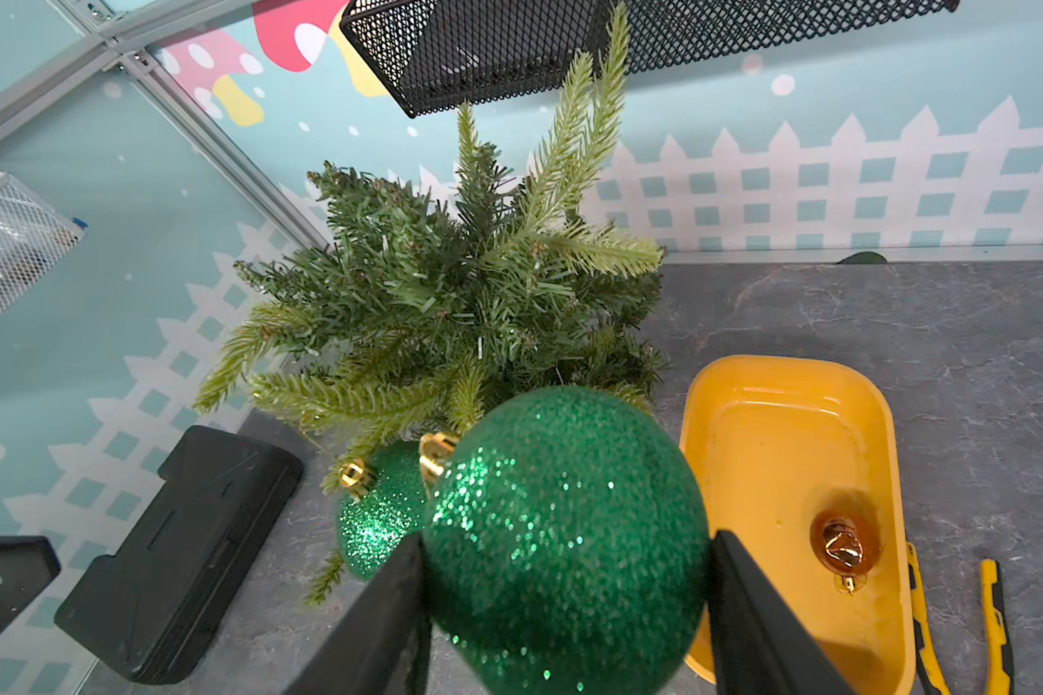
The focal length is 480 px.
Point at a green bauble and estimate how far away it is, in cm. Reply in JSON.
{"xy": [567, 523], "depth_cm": 7.6}
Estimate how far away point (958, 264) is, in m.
0.513
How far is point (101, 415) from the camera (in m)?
0.639
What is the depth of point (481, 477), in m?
0.082
